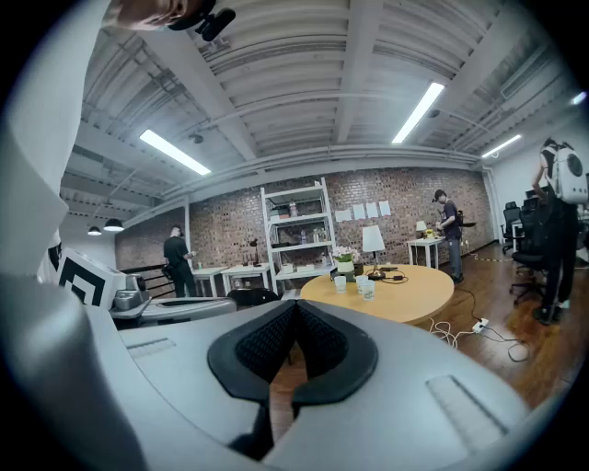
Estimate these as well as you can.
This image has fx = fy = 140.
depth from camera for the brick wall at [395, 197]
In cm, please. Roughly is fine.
244 cm or so.
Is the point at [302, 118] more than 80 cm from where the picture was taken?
yes
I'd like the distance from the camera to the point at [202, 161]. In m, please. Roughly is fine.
Its depth is about 2.35 m.
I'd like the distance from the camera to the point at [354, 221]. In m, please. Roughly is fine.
Estimated at 2.50 m.
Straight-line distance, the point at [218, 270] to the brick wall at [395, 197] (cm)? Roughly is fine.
~369 cm
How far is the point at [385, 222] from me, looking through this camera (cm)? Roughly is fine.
It's roughly 243 cm from the lens.
